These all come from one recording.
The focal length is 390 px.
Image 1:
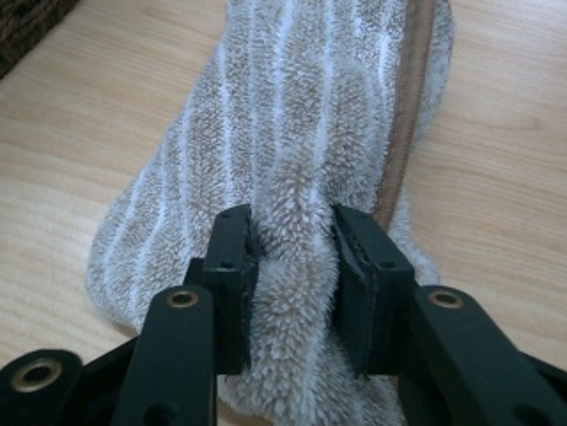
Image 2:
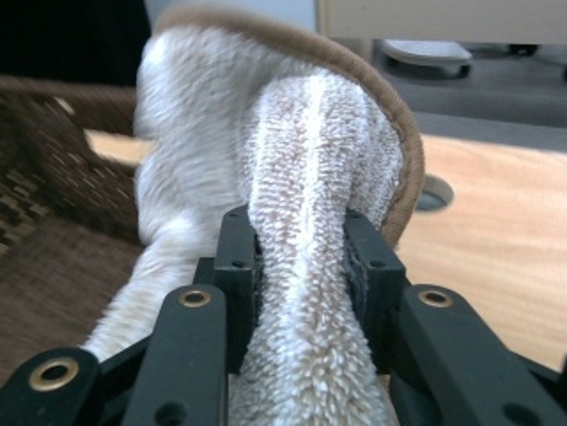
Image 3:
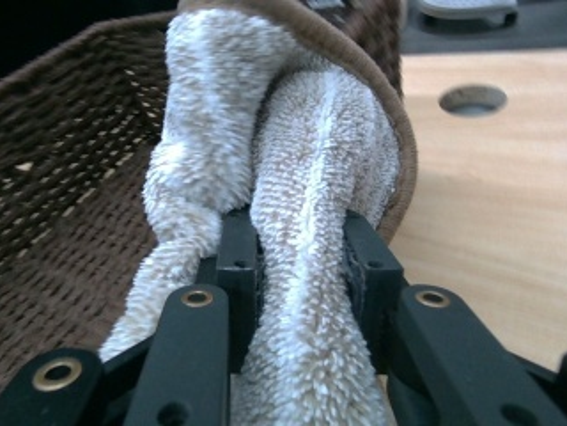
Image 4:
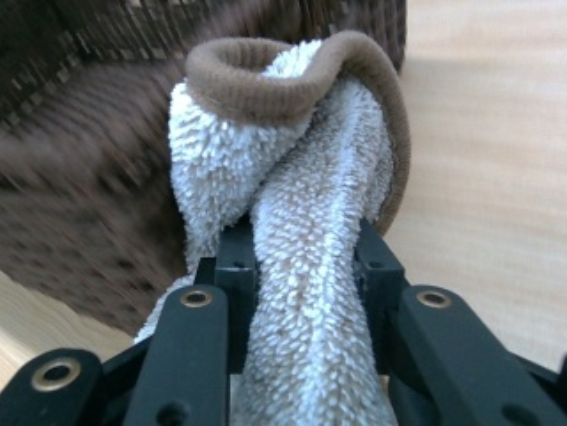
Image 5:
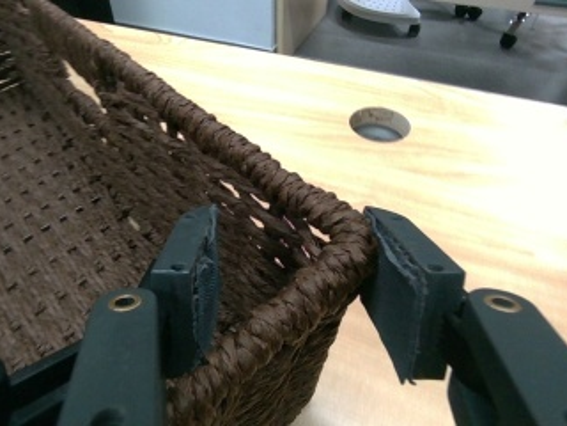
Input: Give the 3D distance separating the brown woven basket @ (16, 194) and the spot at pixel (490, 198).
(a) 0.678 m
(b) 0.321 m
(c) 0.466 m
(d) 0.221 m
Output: (b)
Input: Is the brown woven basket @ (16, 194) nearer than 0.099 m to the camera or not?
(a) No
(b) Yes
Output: (a)
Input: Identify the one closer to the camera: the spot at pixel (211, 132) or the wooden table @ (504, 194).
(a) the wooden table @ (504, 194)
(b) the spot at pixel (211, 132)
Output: (b)
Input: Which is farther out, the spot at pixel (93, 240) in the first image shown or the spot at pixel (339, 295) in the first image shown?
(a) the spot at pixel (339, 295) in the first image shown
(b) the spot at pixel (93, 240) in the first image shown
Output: (b)
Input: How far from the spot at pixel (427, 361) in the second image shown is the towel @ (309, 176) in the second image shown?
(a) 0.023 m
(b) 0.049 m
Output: (b)
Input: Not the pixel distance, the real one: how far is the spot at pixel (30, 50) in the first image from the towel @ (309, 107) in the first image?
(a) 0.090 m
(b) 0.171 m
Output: (b)
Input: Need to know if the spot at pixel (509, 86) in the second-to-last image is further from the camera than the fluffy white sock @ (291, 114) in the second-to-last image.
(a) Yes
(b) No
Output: (a)
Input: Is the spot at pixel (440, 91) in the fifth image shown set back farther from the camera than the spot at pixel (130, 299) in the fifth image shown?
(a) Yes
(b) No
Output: (a)
